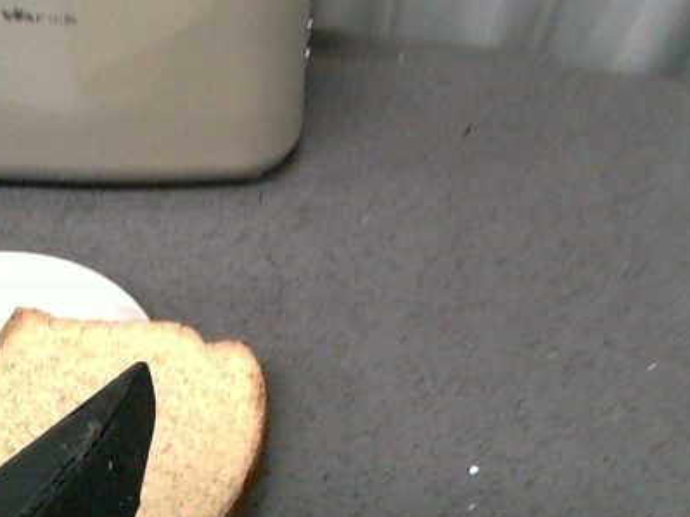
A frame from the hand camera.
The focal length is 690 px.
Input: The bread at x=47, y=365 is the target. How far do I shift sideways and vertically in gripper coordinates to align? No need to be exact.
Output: 6 in to the left, then 6 in down
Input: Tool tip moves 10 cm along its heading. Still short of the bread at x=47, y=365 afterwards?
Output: yes
